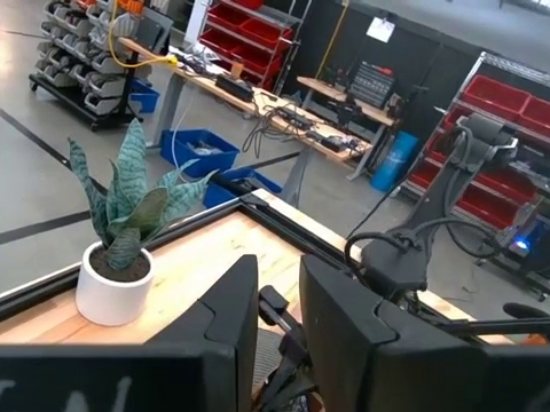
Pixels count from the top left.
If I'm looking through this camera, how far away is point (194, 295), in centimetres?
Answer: 58.7
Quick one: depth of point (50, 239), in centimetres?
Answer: 171.9
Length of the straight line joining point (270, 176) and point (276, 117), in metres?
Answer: 1.340
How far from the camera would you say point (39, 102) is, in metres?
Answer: 2.965
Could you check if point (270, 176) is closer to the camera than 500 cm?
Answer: Yes.
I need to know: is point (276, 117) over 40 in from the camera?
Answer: Yes.
